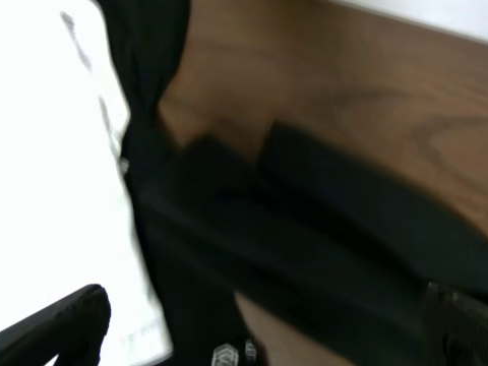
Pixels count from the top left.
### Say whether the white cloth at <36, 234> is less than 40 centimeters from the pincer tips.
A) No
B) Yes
B

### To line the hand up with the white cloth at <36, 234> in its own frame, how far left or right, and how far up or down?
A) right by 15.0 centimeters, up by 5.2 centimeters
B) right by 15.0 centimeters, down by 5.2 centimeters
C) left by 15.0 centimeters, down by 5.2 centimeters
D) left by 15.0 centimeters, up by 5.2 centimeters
C

